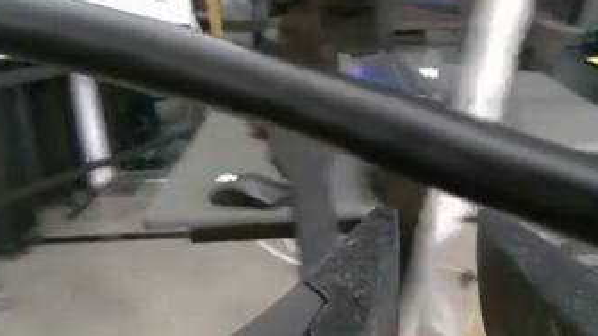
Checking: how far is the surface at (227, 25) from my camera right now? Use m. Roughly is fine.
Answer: The surface at (227, 25) sits about 3.2 metres away.
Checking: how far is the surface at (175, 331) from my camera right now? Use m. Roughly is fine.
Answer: The surface at (175, 331) sits about 2.1 metres away.
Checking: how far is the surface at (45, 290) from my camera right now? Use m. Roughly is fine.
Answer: The surface at (45, 290) sits about 2.5 metres away.
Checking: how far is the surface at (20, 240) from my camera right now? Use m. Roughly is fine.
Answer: The surface at (20, 240) sits about 2.8 metres away.
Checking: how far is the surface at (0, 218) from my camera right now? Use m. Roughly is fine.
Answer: The surface at (0, 218) sits about 2.7 metres away.
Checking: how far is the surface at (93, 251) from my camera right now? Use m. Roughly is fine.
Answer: The surface at (93, 251) sits about 2.7 metres away.
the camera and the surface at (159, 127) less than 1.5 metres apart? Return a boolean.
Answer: false
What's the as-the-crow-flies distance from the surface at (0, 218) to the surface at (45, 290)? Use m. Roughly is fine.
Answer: roughly 0.4 metres
